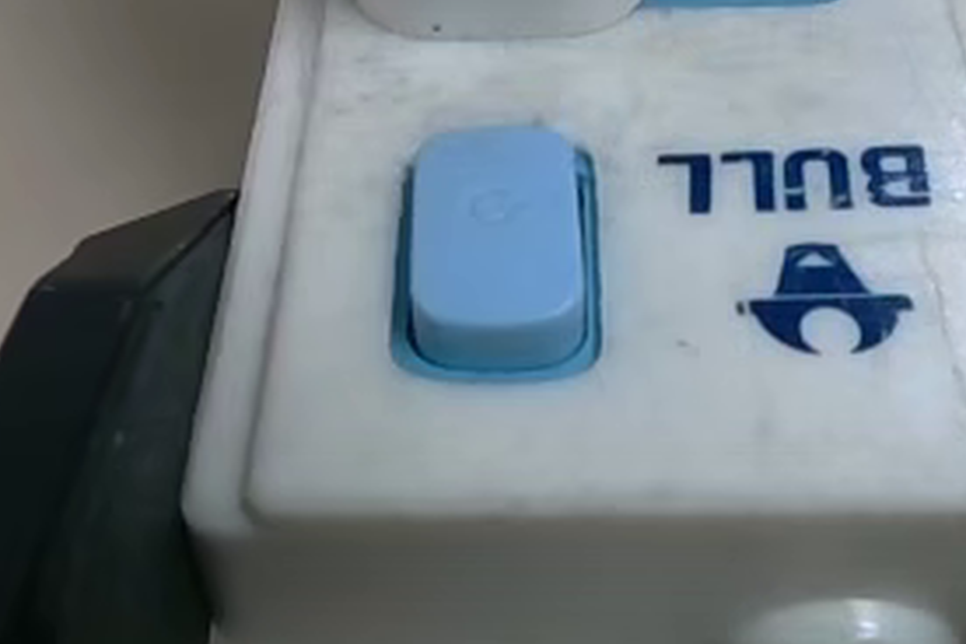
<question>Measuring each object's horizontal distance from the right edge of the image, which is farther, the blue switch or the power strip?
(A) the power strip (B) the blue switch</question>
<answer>B</answer>
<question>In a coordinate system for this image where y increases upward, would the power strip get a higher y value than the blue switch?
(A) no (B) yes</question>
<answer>A</answer>
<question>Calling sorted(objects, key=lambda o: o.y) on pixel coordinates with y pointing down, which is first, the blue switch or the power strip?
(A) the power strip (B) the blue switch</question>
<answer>B</answer>
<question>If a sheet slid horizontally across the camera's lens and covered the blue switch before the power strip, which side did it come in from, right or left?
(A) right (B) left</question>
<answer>B</answer>
